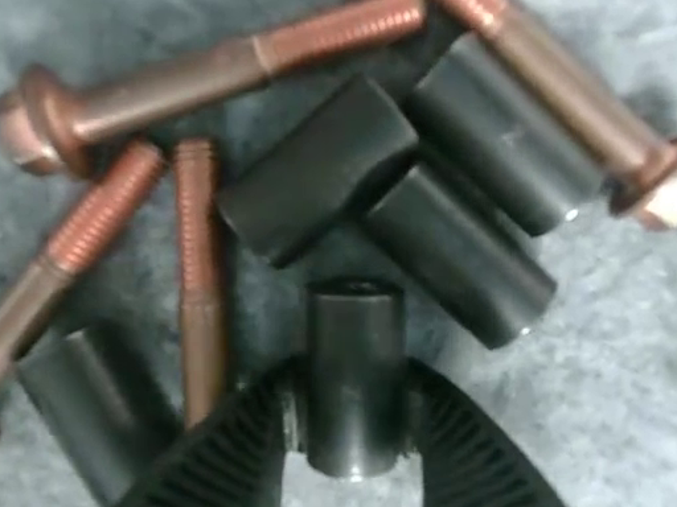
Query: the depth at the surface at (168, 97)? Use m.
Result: 0.107 m.
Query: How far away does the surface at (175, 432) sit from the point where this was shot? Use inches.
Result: 4.7 in.
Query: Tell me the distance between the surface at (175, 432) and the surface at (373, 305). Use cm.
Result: 5.1 cm.
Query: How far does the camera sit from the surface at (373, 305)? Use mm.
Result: 100 mm.
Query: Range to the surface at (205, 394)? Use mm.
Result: 117 mm.
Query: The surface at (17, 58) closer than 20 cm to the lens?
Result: Yes.
